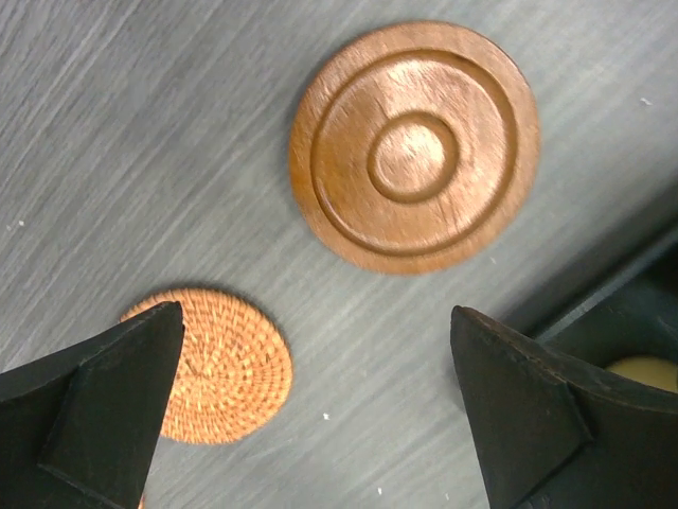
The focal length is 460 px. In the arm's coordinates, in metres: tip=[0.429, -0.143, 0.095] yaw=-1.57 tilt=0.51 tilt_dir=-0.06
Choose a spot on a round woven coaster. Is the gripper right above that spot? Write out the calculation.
Round woven coaster: pixel (234, 370)
Going straight down, the gripper lands at: (312, 237)
Gap right in the image: about -0.042 m
Gap up in the image: about -0.071 m
Image right, in the arm's axes = (cos(yaw), sin(yaw)) = (cos(-1.57), sin(-1.57)) = (0.001, -1.000)
Image up, in the arm's axes = (-sin(yaw), cos(yaw)) = (1.000, 0.001)
Move = gap right * image right + gap up * image up = -0.042 * (0.001, -1.000) + (-0.071) * (1.000, 0.001) = (-0.071, 0.042) m
Target = tip + move = (0.429, -0.143) + (-0.071, 0.042) = (0.358, -0.101) m
Distance to move = sqrt((-0.071)^2 + 0.042^2) = 0.082 m
Lined up (within 0.02 m)? 0.082 >= 0.02, so no
